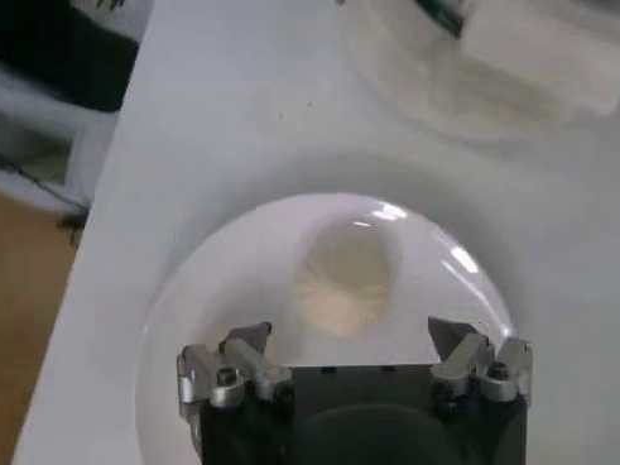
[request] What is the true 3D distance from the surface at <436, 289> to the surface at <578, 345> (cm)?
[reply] 15.0
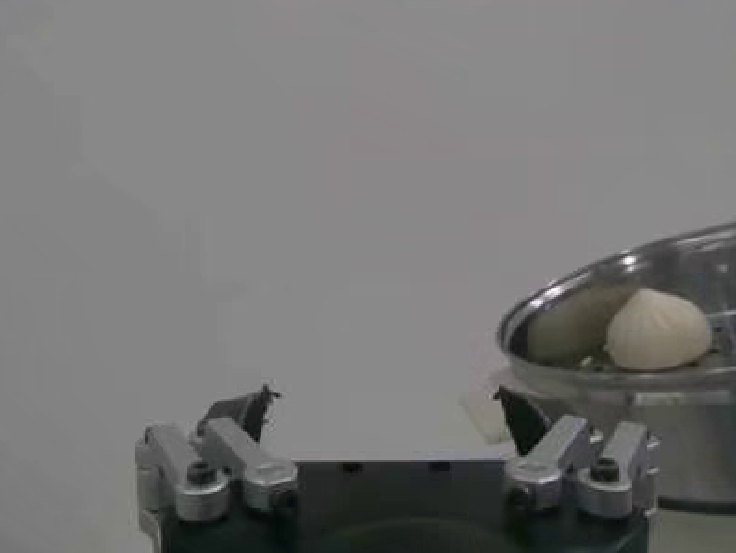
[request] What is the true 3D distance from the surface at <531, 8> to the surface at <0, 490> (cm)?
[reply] 76.4
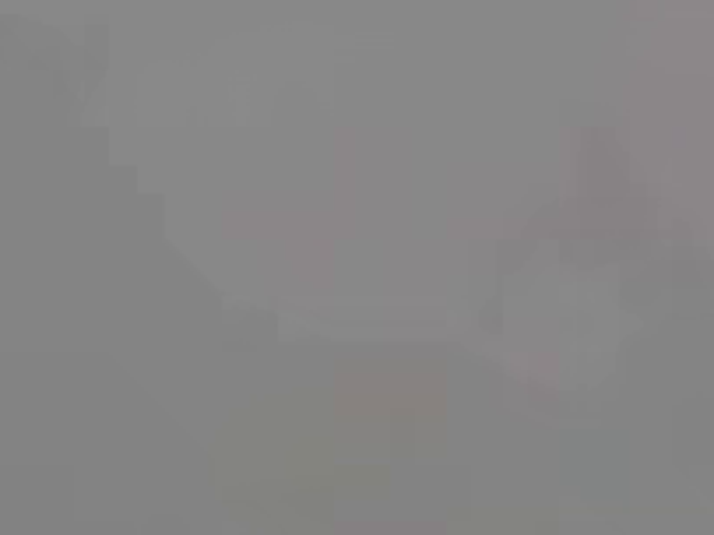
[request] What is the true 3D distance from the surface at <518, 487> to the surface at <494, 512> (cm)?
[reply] 1.9
